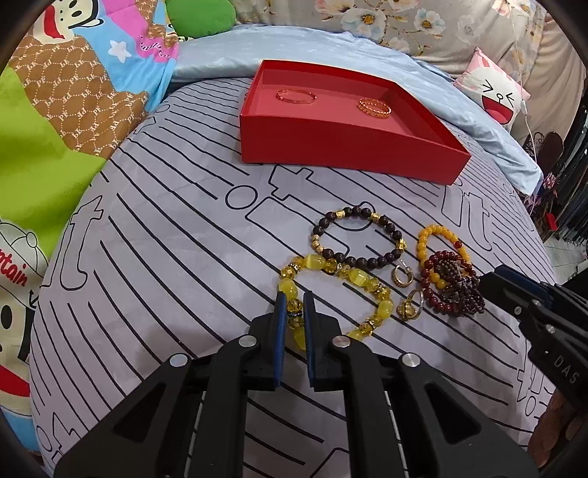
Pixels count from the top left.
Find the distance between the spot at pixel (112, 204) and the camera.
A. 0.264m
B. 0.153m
B.

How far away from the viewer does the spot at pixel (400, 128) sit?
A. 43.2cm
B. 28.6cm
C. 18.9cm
B.

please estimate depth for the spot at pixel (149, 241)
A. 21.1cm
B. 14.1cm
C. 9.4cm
B.

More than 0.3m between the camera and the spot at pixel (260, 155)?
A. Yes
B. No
B.

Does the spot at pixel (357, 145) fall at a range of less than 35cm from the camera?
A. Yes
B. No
A.

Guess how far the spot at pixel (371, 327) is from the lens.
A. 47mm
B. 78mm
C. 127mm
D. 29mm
C.

